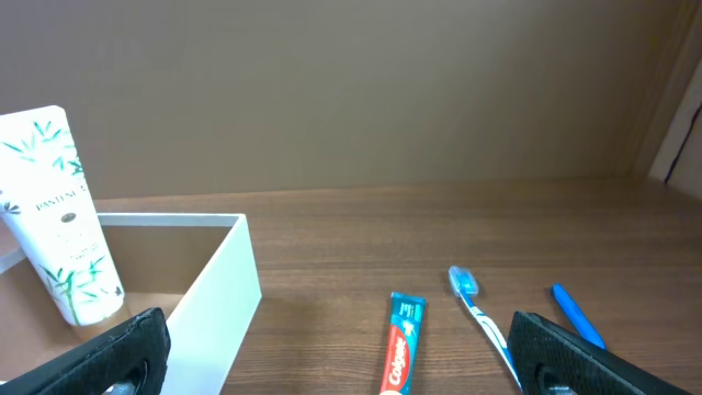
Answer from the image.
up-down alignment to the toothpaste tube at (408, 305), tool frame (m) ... 0.171 down
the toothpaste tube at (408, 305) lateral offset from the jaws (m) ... 0.058 right
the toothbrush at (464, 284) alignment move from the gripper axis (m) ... 0.121 right and 0.168 down
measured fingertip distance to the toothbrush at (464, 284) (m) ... 0.309
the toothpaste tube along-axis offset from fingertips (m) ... 0.201
